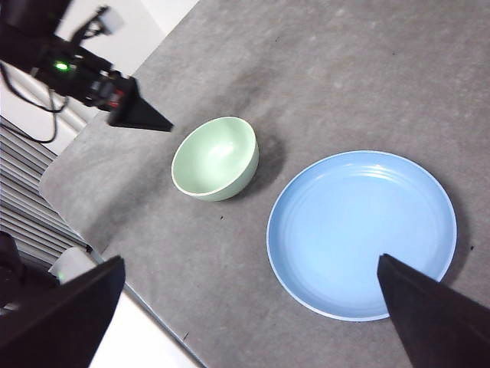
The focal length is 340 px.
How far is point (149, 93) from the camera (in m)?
0.74
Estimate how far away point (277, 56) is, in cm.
62.3
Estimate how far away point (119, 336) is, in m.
0.45
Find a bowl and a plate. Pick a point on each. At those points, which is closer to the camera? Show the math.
Bowl: pixel (215, 157), depth ≈ 55.1 cm
Plate: pixel (361, 231), depth ≈ 39.0 cm
Compare the depths: 39.0 < 55.1
Answer: plate
